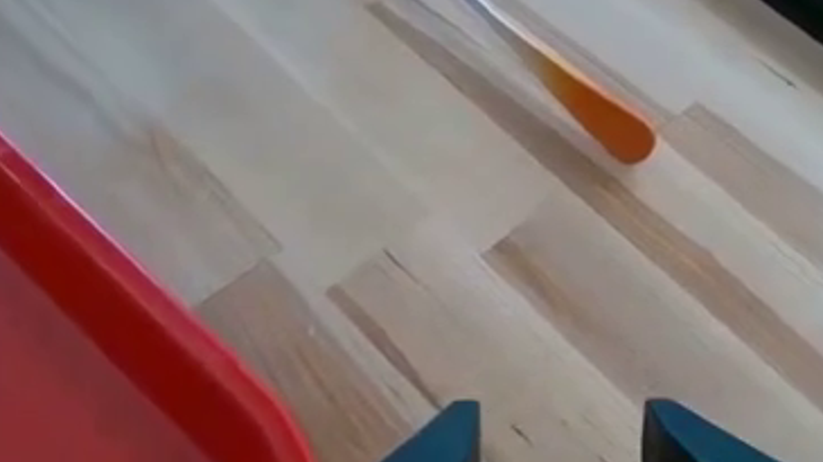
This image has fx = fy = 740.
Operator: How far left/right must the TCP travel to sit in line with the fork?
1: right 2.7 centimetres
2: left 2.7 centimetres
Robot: 1
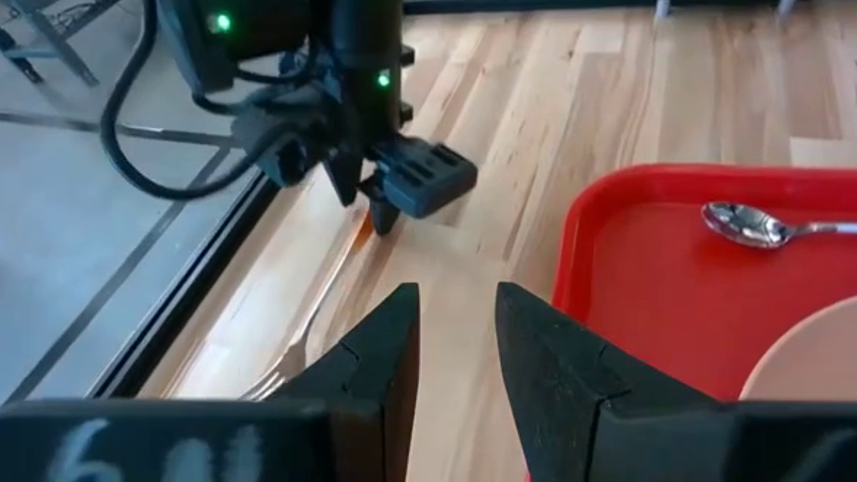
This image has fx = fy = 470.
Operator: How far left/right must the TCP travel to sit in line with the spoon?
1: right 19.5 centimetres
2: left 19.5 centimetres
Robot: 1
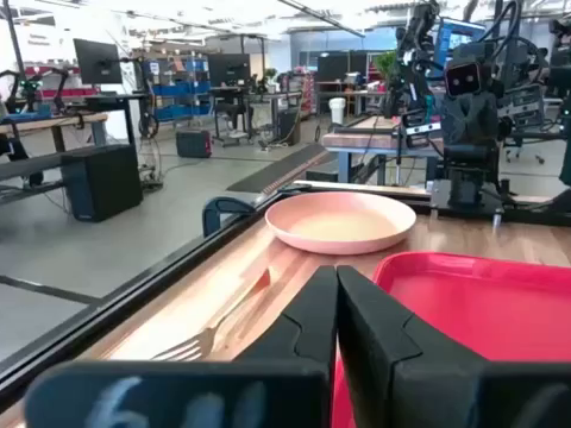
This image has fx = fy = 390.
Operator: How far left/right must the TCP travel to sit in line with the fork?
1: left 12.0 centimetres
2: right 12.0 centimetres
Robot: 1
